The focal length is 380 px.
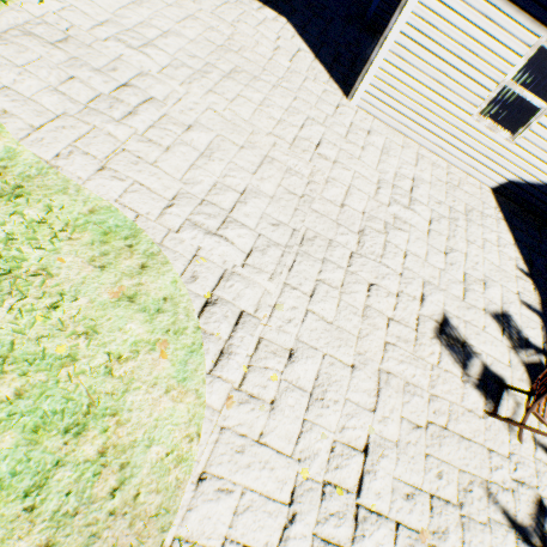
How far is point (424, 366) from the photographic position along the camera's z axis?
15.7 ft

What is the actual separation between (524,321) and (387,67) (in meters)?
5.11

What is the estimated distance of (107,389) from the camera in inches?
138

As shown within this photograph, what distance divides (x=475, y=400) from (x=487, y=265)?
8.79 ft

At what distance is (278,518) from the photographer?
3385 mm

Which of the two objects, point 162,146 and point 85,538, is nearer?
point 85,538

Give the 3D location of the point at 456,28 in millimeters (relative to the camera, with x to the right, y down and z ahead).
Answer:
(3050, -4071, 6103)

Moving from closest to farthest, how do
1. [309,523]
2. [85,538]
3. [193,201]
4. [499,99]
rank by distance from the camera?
[85,538] → [309,523] → [193,201] → [499,99]

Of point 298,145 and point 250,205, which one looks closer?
point 250,205

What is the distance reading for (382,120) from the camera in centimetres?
766

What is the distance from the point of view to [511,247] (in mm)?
6991

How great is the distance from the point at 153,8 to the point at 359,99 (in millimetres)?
4023

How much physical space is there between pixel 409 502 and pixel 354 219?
3.76 metres

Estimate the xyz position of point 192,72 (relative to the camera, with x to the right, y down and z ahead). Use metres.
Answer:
(-1.28, -3.25, 6.31)

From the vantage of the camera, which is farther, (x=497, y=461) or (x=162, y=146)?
(x=162, y=146)

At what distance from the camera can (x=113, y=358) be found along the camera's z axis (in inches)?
144

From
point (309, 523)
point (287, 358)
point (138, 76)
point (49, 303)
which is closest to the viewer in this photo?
point (309, 523)

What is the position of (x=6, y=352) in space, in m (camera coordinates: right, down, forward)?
(-2.21, 0.66, 3.41)

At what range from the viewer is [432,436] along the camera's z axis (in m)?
4.31

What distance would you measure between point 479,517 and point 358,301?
2.73 meters

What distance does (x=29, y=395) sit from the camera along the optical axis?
330 cm

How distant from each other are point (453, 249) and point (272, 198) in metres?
3.26

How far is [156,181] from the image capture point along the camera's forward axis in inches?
193
